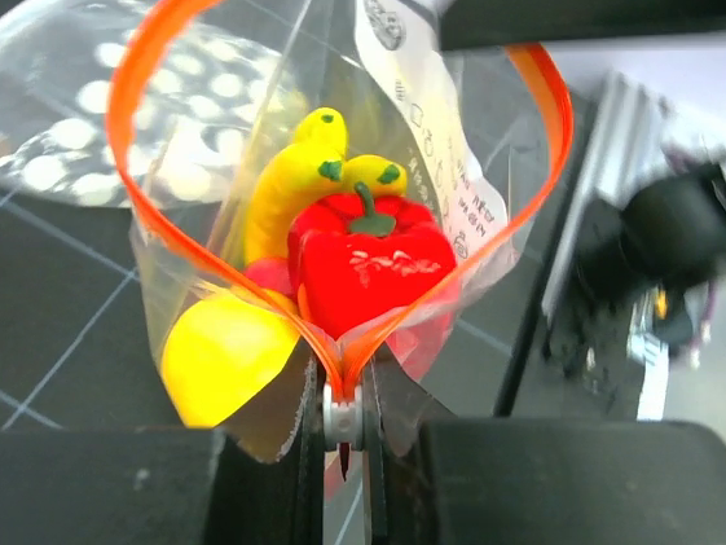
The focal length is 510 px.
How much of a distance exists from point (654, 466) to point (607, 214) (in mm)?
533

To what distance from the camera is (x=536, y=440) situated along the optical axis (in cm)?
3.4

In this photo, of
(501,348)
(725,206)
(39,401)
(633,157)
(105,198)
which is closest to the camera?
(39,401)

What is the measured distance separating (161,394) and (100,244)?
0.400ft

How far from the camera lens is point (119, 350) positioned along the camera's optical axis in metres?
0.340

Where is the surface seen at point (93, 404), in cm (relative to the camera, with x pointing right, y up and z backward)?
(-17.4, -8.5, -32.2)

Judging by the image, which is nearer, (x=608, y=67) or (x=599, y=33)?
(x=599, y=33)

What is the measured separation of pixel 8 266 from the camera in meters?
0.344

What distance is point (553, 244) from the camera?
0.488 m

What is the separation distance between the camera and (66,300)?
345 mm

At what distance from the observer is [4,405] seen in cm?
30.7

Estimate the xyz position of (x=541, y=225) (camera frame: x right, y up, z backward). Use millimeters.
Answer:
(173, 45, -494)

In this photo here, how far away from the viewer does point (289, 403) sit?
9.0 centimetres

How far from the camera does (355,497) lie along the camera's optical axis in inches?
13.38

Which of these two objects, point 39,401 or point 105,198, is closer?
point 39,401

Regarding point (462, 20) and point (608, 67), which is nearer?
point (462, 20)

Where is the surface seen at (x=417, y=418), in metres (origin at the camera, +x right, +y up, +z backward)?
(0.009, -0.024, -0.084)

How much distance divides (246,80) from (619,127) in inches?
16.68

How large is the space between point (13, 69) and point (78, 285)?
195 mm

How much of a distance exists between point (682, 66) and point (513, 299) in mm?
389

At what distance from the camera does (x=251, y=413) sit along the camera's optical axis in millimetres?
85

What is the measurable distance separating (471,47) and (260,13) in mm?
371

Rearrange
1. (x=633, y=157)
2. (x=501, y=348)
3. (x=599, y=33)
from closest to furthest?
(x=599, y=33)
(x=501, y=348)
(x=633, y=157)
